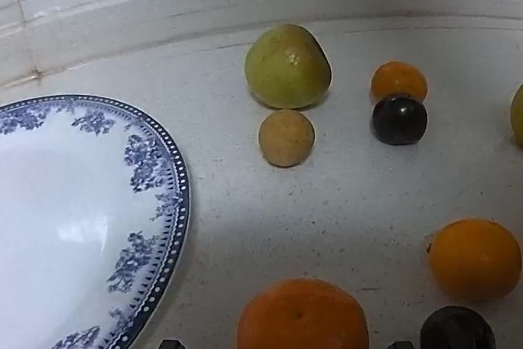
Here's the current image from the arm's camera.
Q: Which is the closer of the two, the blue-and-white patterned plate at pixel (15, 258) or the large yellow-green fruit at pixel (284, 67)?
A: The blue-and-white patterned plate.
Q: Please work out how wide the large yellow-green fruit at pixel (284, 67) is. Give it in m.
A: Just about 0.044 m.
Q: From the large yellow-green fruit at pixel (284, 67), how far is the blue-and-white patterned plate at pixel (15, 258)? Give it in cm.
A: Close to 16.3 cm.
